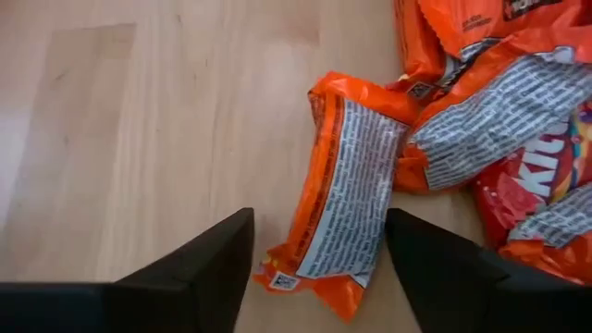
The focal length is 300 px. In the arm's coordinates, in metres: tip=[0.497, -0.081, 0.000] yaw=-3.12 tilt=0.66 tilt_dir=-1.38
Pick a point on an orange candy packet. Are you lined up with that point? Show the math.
Orange candy packet: at (347, 189)
Spot straight below the gripper: (326, 221)
Error right in the image ≈ 0.007 m
Error up in the image ≈ 0.008 m
Image right, in the arm's axes = (cos(yaw), sin(yaw)) = (cos(-3.12), sin(-3.12)) = (-1.000, -0.022)
Image up, in the arm's axes = (-sin(yaw), cos(yaw)) = (0.022, -1.000)
Move = error right × image right + error up × image up = 0.007 × (-1.000, -0.022) + 0.008 × (0.022, -1.000) = (-0.007, -0.008) m
New position = tip + move = (0.497, -0.081) + (-0.007, -0.008) = (0.490, -0.089) m
Length of the move = √((-0.007)² + (-0.008)²) = 0.011 m
Lined up (within 0.02 m)? 0.011 < 0.02, so yes
